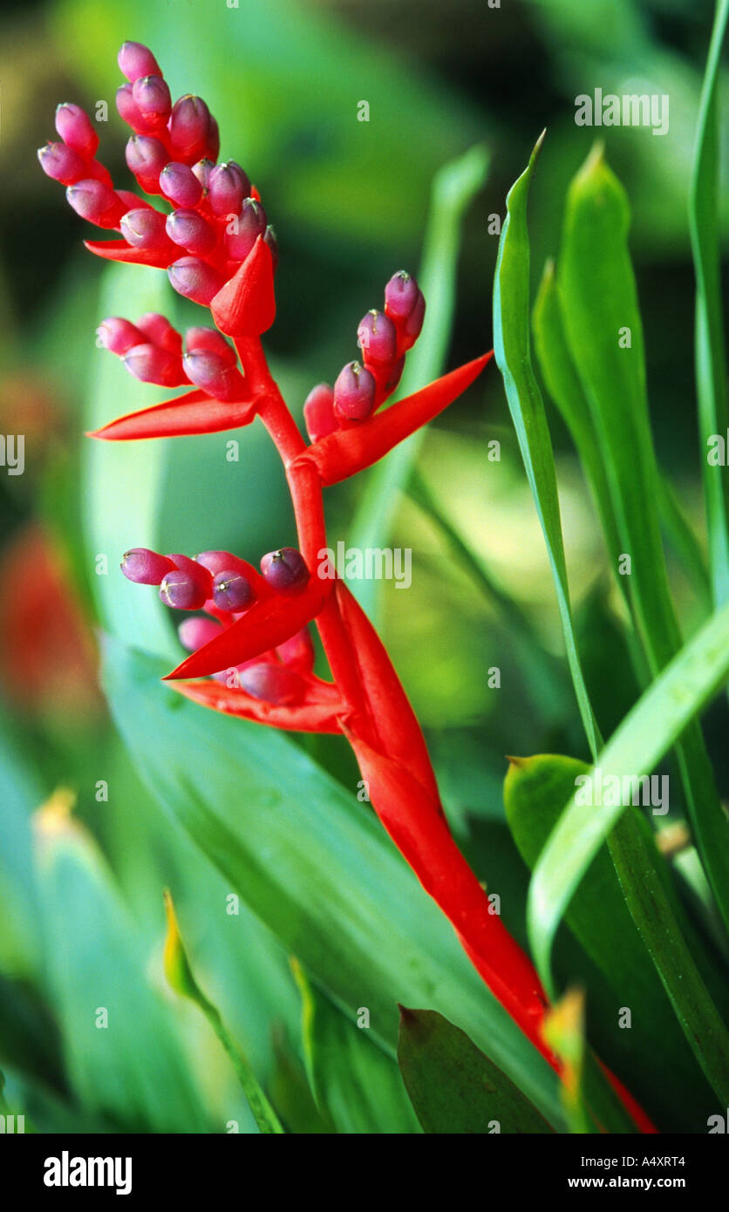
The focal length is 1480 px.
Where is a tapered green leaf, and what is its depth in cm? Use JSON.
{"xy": [631, 457], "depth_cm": 39.2}
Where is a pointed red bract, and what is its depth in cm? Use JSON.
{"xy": [387, 425], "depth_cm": 34.9}
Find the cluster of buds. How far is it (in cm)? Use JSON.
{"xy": [164, 173], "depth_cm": 33.4}
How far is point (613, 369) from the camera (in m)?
0.391
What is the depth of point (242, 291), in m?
0.334
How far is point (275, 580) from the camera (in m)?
0.336
